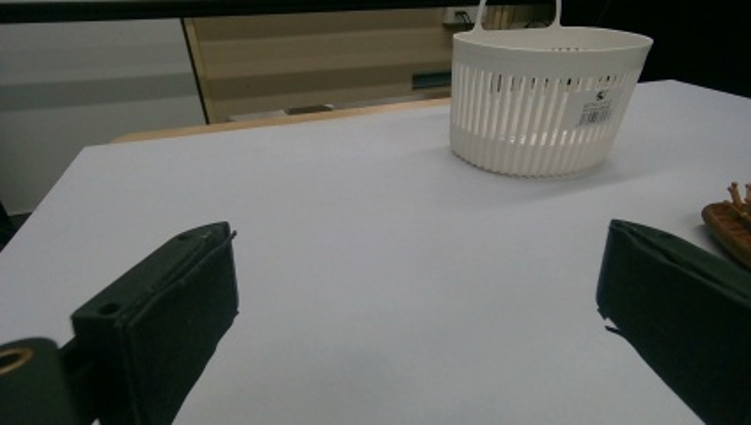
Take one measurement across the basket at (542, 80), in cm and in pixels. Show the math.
Actual size ≈ 14.5 cm
Edges: (454, 59), (619, 123)
Size in pixels = √((619 - 454)² + (123 - 59)²) = 177 px
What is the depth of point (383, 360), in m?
0.174
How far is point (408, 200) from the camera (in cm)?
29.4
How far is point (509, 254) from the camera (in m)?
0.238
